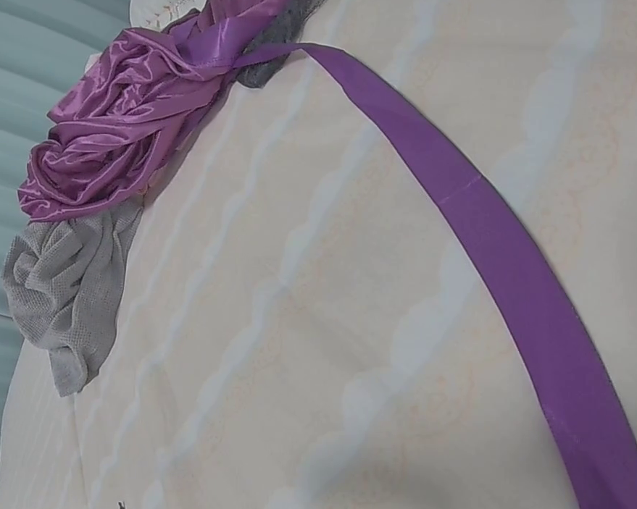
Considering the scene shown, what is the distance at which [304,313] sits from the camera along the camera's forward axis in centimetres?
15.7

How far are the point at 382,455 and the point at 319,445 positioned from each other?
0.026 m

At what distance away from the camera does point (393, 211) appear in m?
0.148

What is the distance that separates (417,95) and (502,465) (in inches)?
5.46

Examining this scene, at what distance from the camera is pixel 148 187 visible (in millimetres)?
392

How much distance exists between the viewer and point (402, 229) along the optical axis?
14.2cm

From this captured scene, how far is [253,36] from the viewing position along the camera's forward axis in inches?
11.43

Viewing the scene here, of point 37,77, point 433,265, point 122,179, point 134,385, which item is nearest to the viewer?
point 433,265

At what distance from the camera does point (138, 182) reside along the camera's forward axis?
0.324 m

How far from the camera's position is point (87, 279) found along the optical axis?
0.328m

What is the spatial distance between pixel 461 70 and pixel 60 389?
442 mm

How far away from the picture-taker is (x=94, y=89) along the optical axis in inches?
12.34

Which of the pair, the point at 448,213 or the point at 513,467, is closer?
the point at 513,467

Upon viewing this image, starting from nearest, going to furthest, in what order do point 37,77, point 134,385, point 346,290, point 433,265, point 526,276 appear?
point 526,276 → point 433,265 → point 346,290 → point 134,385 → point 37,77

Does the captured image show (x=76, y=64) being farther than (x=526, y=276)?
Yes

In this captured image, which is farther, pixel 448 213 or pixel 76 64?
pixel 76 64

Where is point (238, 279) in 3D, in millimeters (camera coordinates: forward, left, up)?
(200, 42, -13)

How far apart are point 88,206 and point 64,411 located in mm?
261

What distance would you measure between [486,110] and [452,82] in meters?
0.023

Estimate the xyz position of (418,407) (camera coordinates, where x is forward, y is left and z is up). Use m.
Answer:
(0.108, -0.032, -0.043)

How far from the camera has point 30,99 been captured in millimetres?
1131

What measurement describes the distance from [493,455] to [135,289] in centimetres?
30.7

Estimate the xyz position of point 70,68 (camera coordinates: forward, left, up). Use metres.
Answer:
(1.189, 0.836, 0.756)
